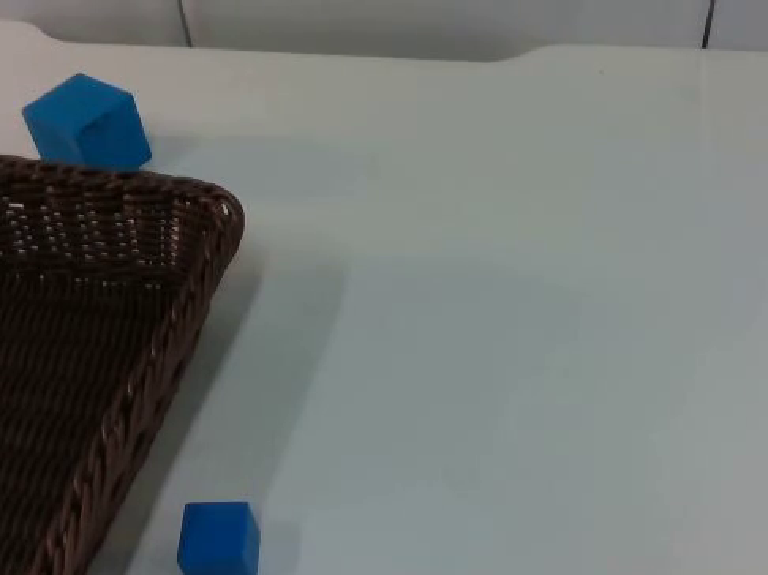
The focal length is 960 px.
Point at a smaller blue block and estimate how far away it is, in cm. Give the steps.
Location: (217, 544)
Edges: (179, 545), (259, 545)
Span in the image = 259 − 179 = 80 px
True span ≈ 3.7 cm
Distance = focal length × true span ÷ span in the image = 960 × 3.7 ÷ 80 = 44.4 cm
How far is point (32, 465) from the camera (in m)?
0.487
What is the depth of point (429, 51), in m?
0.750
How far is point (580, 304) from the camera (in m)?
0.574
